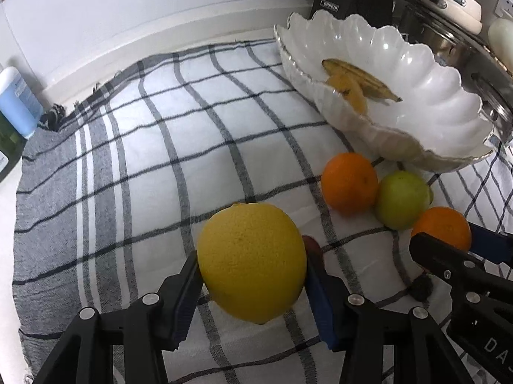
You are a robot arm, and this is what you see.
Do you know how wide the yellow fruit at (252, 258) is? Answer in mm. 48mm
